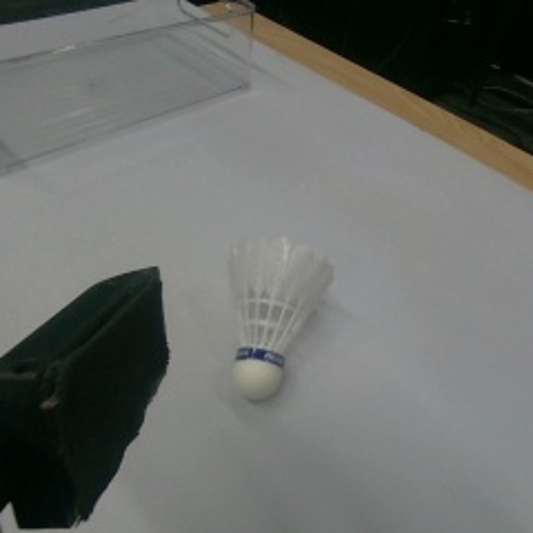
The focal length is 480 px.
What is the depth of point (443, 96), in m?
1.897
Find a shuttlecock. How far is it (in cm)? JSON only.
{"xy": [283, 274], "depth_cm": 25.3}
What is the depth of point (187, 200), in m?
0.354
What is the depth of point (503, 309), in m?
0.323
